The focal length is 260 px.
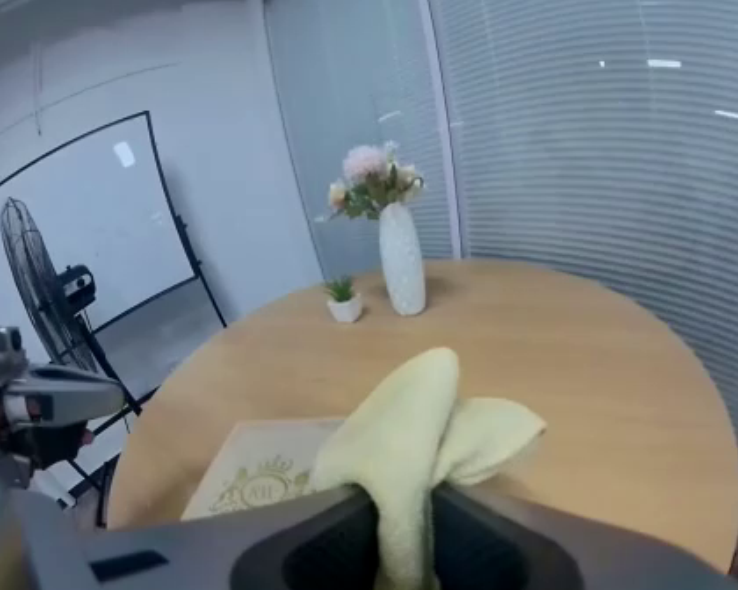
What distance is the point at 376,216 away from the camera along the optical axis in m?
0.521

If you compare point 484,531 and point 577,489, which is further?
point 577,489

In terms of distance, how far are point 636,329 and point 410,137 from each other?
2.846ft

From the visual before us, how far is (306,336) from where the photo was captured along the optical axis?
1.716 feet

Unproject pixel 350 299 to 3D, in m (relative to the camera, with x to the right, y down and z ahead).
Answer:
(-0.036, 0.008, 0.520)

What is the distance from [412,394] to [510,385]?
0.228 m

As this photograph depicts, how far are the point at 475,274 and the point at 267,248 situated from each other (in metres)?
1.366

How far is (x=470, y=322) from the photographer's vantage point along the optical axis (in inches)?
16.78

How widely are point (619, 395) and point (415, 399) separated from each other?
0.281 metres

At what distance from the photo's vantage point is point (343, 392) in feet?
1.094

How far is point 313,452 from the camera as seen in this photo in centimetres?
19.8

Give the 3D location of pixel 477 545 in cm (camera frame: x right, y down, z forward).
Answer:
(3.0, 7.3, 5.2)

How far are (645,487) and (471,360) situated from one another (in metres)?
0.247

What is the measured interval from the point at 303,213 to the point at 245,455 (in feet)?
5.480

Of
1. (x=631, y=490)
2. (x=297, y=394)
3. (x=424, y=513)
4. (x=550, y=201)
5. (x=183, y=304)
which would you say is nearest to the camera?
(x=424, y=513)

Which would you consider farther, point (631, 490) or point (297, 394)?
point (297, 394)

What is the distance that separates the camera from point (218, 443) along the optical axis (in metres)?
0.297

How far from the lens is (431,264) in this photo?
0.811 m

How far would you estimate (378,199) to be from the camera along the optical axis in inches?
17.69

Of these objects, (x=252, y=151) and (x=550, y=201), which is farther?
(x=252, y=151)

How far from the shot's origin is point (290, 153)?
157.9 cm

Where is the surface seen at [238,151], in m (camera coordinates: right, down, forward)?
(-0.772, -0.848, 1.484)

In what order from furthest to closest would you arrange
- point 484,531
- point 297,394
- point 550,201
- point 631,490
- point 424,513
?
point 550,201 > point 297,394 > point 631,490 > point 424,513 > point 484,531
